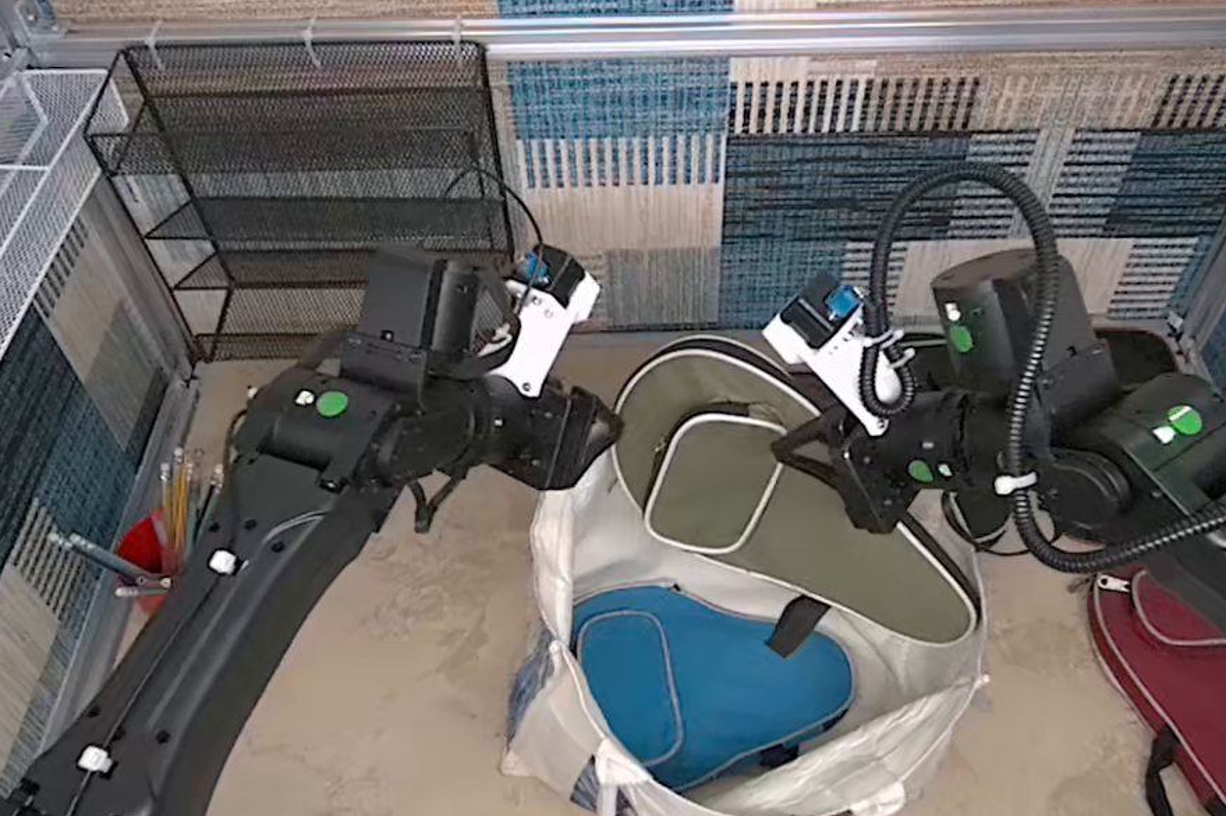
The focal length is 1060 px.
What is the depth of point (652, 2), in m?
0.957
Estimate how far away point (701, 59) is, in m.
1.001
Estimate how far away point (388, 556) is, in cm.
104.9
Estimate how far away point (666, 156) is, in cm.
109.2
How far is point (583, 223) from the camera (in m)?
1.152
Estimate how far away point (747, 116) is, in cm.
105.9
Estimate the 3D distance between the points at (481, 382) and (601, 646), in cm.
37.3
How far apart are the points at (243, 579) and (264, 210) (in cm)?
75.6
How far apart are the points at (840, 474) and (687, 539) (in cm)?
19.4
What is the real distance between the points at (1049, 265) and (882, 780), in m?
0.340
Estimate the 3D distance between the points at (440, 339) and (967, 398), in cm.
29.6
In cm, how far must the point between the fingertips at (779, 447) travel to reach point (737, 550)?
10.4
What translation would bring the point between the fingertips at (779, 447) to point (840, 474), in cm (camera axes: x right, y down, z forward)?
2.2, 1.4, -10.3
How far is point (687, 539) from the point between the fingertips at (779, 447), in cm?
11.0
